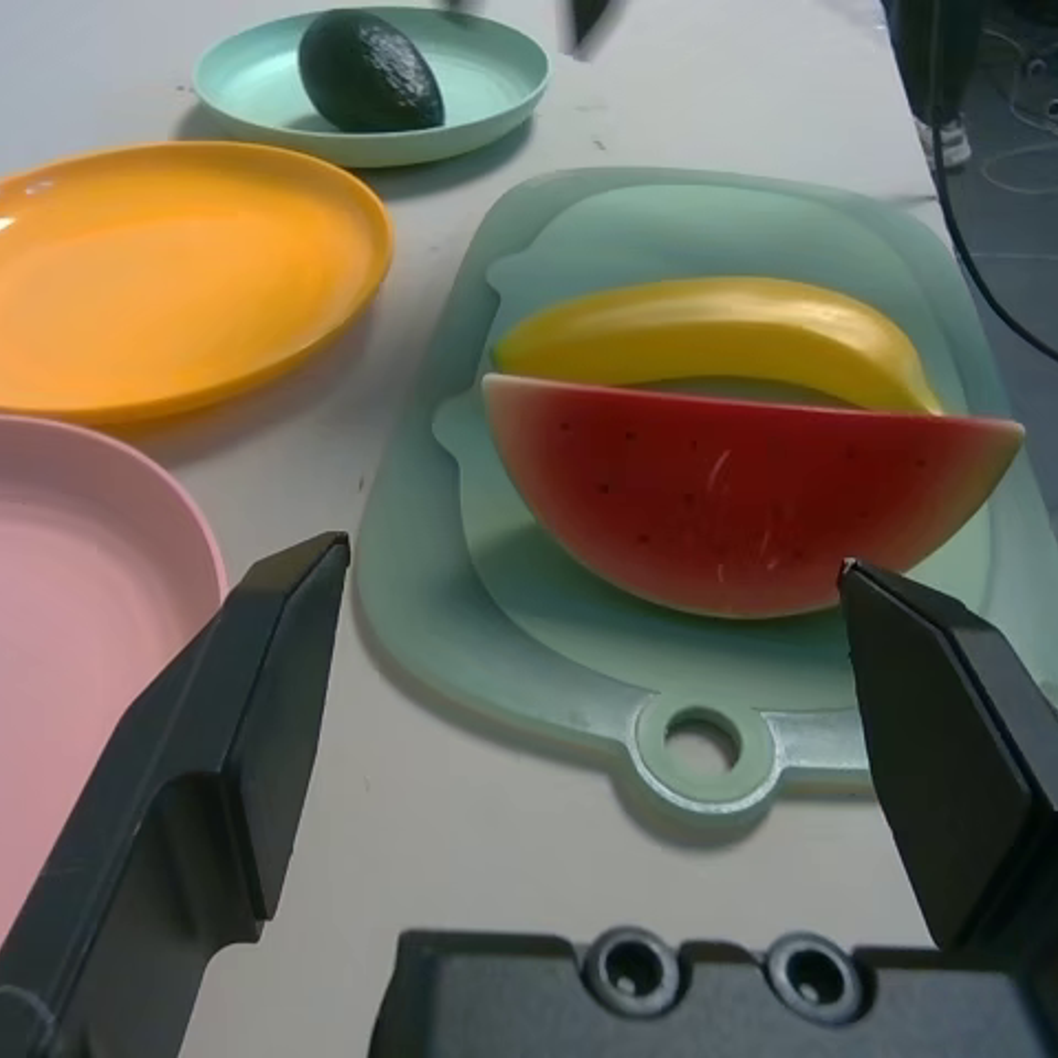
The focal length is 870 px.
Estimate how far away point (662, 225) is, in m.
0.391
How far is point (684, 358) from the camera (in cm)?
31.5
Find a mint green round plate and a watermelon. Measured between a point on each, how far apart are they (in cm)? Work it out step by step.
Mint green round plate: pixel (492, 71), depth ≈ 50.6 cm
Watermelon: pixel (724, 508), depth ≈ 21.5 cm
Gap across the image ≈ 27.2 cm
Depth gap = 50.6 - 21.5 = 29.1 cm
Distance = √(gap across the image² + depth gap²) = √(27.2² + 29.1²) = 39.8 cm
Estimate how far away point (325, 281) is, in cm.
35.7
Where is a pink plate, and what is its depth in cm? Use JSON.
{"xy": [14, 567], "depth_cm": 25.4}
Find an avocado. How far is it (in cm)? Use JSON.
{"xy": [366, 76], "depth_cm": 42.2}
